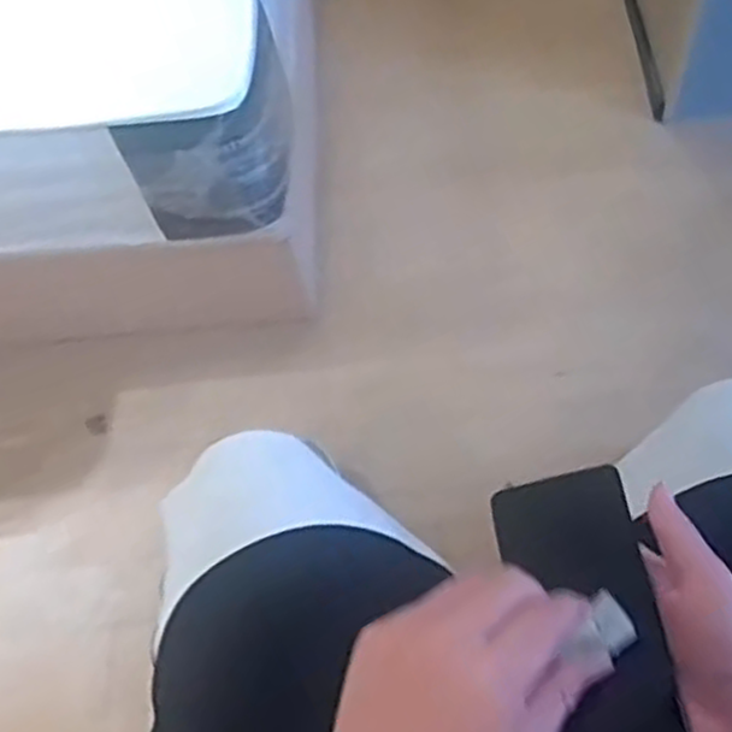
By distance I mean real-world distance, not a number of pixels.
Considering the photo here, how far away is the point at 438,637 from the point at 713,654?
0.159m

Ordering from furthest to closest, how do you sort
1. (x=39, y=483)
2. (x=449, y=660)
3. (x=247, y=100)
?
(x=39, y=483)
(x=247, y=100)
(x=449, y=660)

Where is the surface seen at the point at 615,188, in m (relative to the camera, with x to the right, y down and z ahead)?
(0.492, -0.350, 1.628)

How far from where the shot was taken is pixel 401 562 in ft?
2.168

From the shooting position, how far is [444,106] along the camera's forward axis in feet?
5.773

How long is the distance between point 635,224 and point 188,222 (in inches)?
34.14

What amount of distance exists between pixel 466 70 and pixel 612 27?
0.310 meters

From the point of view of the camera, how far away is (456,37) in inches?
68.96

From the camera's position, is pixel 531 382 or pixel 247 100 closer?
pixel 247 100

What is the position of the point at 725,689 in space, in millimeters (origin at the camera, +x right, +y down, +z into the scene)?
(183, 162, 430)

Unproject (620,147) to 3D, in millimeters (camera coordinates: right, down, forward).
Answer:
(501, -430, 1621)

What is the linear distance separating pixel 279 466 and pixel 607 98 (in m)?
1.262

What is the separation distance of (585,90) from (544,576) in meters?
1.403

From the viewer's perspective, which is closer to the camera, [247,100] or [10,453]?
[247,100]

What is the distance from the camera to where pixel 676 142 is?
1542 mm

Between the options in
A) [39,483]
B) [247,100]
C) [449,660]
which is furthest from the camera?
[39,483]

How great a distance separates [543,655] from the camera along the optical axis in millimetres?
384

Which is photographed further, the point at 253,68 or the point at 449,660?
the point at 253,68

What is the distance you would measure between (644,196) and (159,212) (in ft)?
3.020

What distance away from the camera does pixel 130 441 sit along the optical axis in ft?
4.653

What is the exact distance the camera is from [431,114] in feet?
5.797

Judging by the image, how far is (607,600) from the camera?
1.384ft

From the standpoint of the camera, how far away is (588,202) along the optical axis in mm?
1666
